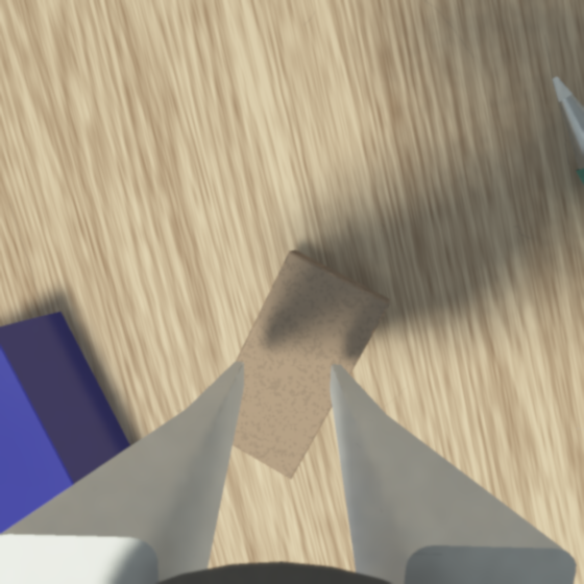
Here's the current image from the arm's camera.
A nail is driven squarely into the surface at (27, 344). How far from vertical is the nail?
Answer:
90 deg
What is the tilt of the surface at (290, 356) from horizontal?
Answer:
0 deg
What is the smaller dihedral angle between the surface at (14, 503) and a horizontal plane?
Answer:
0 deg
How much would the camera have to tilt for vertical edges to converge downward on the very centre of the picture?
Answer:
14 deg
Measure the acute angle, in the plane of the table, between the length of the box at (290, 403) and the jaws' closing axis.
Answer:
65 deg
